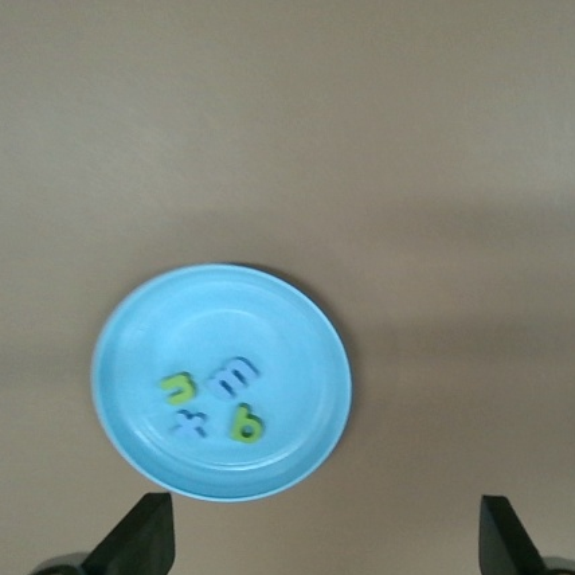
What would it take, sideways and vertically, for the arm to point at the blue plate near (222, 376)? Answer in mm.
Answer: 101 to the left, then 0 up
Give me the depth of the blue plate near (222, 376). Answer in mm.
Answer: 422
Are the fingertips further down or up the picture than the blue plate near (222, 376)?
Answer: down
